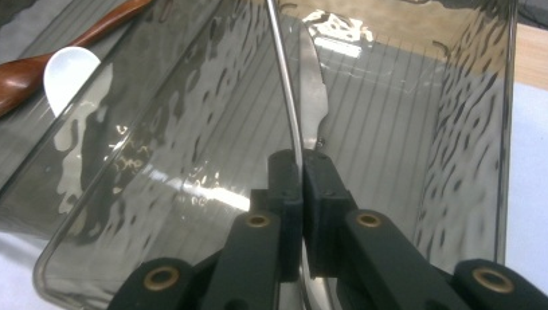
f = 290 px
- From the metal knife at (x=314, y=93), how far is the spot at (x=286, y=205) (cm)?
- 16.1 cm
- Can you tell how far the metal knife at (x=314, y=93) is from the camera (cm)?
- 22.3 cm
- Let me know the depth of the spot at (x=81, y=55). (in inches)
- 8.2 in
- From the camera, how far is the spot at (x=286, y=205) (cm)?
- 7.6 cm
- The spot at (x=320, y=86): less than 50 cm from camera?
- yes
